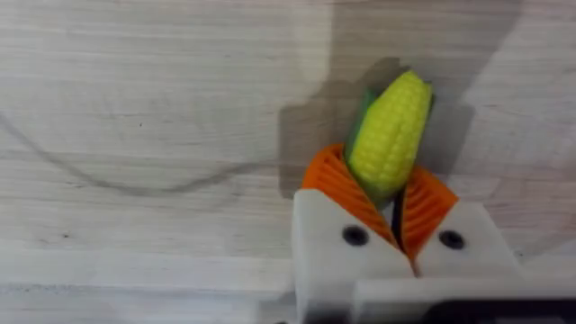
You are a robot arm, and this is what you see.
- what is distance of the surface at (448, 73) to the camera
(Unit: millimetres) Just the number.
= 173
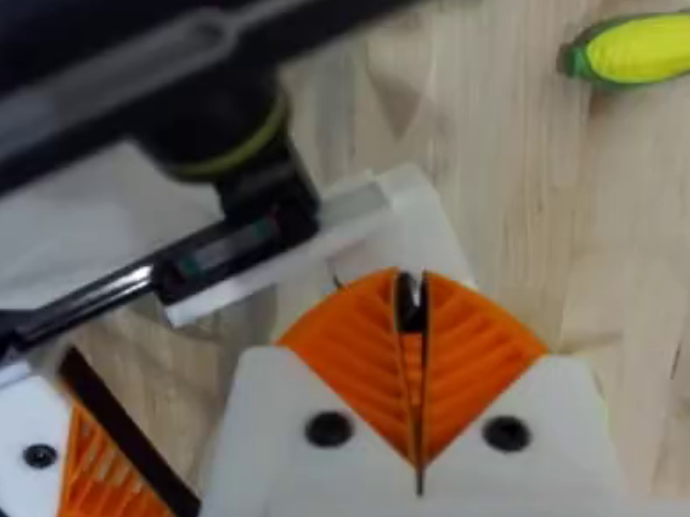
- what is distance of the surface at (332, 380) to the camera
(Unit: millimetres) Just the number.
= 159
